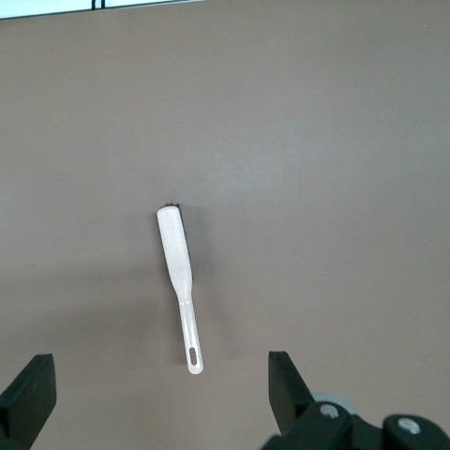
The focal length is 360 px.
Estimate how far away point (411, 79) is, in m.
0.62
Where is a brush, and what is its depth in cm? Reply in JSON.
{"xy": [179, 282], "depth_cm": 61.4}
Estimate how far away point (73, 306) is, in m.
0.67
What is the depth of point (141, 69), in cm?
63.8
